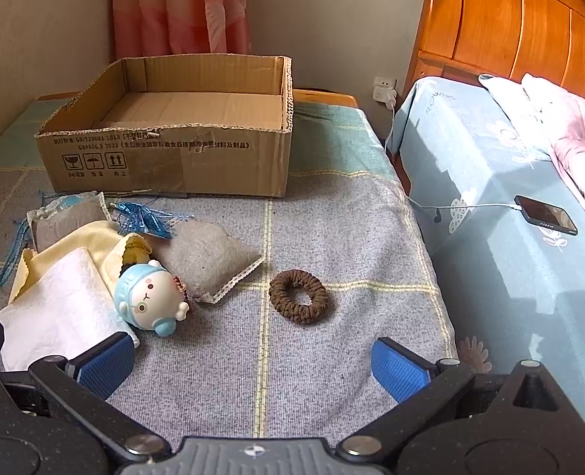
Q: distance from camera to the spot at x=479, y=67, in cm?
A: About 105.1 centimetres from the camera.
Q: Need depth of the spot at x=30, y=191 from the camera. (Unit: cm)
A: Roughly 33.8 centimetres from the viewpoint.
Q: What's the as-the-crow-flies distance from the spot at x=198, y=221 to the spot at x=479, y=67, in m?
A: It comes to 1.185 metres.
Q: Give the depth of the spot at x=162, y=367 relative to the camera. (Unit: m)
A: 0.228 metres, roughly.
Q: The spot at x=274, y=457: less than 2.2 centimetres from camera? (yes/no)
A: No
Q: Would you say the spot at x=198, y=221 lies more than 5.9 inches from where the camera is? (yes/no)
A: Yes
